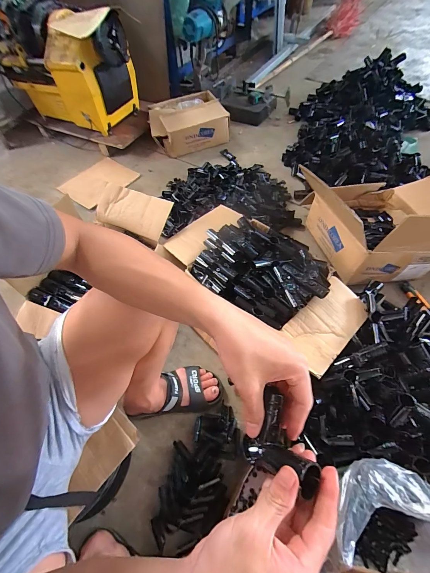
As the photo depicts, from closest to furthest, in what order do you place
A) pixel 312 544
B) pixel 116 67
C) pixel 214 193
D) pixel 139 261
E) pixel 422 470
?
pixel 312 544 < pixel 139 261 < pixel 422 470 < pixel 214 193 < pixel 116 67

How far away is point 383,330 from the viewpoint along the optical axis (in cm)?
68.1

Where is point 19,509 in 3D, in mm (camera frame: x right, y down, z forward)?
(-243, 276, 330)

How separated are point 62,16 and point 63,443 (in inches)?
62.92

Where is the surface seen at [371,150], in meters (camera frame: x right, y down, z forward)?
(0.590, -0.511, 1.025)

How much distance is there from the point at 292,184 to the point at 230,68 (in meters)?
1.55

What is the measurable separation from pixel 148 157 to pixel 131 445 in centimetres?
129.6

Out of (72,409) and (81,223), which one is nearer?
(81,223)

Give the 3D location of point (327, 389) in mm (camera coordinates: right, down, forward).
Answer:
(258, 237, 628)

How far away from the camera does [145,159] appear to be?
4.512 ft

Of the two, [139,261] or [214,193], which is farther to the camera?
[214,193]

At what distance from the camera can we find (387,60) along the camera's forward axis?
4.201 feet

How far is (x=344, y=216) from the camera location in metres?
0.81

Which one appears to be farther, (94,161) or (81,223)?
(94,161)

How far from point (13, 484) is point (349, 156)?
1.31 meters

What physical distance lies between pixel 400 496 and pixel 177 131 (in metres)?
1.42

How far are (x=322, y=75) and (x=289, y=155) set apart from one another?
1.21 meters

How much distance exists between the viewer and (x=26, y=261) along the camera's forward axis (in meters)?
0.27

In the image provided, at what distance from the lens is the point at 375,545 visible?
1.718 feet

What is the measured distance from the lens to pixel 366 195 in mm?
973

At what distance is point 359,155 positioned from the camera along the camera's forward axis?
1.05 meters

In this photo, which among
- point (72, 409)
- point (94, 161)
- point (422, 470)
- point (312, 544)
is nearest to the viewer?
point (312, 544)

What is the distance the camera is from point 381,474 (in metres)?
0.51
